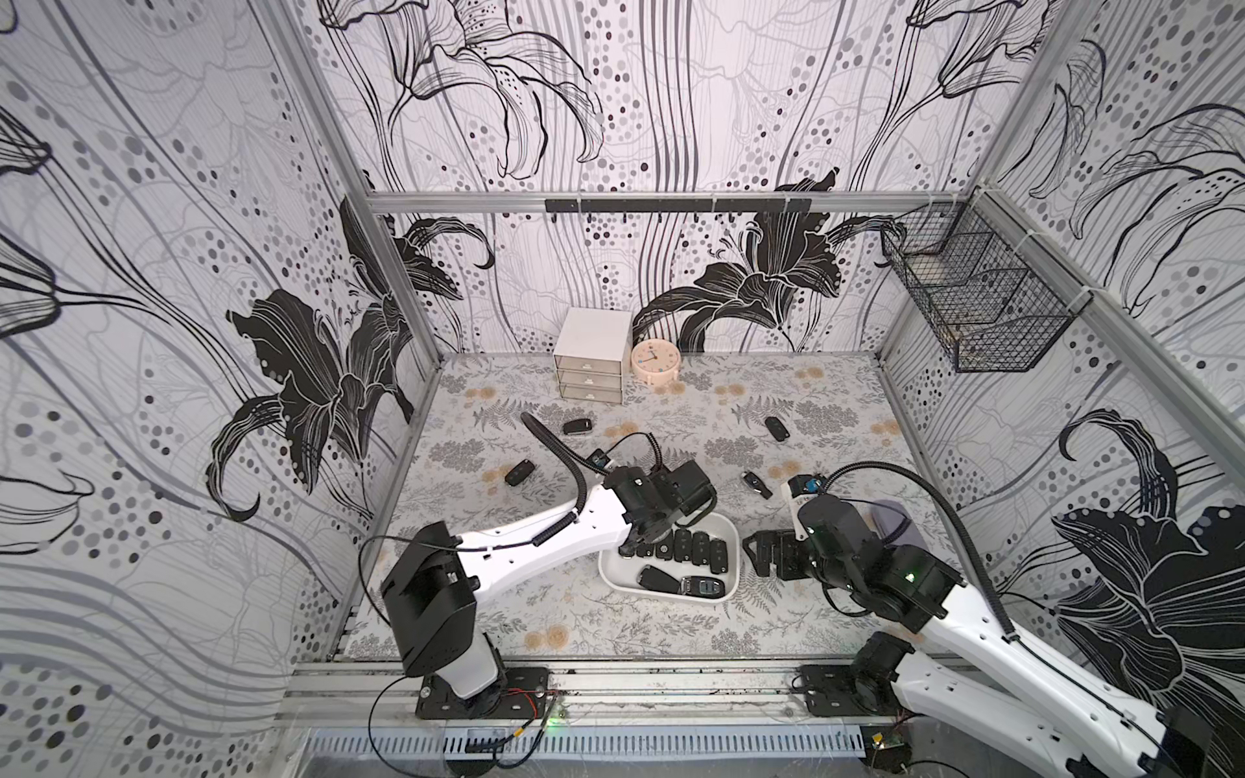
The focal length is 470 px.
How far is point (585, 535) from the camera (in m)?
0.502
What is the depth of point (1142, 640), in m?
0.632
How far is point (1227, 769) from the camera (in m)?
0.543
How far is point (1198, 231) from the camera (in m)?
0.576
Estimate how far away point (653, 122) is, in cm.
84.4
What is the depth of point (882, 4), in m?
0.719
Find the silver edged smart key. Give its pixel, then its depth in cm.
(698, 585), 84.5 cm
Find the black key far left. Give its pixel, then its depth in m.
(654, 579), 0.860 m
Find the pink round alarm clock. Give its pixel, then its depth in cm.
(653, 362), 118.6 cm
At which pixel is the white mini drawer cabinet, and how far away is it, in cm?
(591, 350), 105.0 cm
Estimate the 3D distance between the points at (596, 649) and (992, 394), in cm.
87.2
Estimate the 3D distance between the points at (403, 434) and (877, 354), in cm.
122.2
